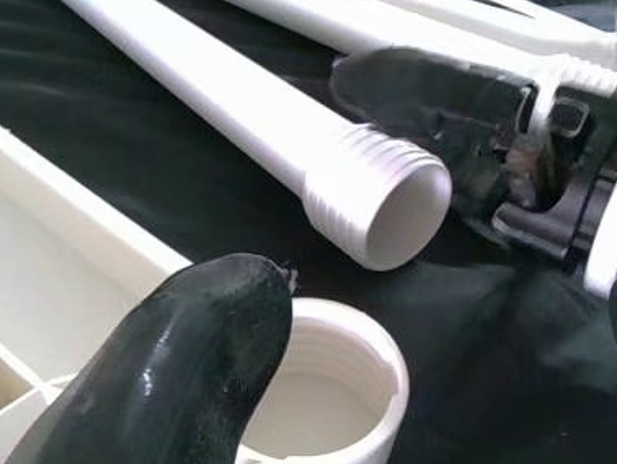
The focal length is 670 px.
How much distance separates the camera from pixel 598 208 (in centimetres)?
17.8

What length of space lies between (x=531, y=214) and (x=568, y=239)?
0.045ft

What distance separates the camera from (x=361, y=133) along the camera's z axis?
0.730ft

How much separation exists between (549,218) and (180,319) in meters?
0.144

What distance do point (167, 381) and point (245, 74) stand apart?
0.764ft

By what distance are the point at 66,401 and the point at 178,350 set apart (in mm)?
11

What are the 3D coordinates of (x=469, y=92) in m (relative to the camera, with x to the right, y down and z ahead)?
(0.049, -0.043, 0.200)

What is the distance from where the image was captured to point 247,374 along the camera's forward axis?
0.281 ft

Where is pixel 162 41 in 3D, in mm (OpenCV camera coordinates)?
(-67, -89, 325)

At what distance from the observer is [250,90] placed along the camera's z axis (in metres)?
0.276

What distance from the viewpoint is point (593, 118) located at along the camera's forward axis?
17.9cm

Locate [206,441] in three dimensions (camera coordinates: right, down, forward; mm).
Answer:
(-11, 22, 71)

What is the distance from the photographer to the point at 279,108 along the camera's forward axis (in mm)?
260

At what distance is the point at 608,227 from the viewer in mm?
168

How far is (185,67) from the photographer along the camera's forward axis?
30.7 centimetres

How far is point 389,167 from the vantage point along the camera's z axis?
20.6 centimetres
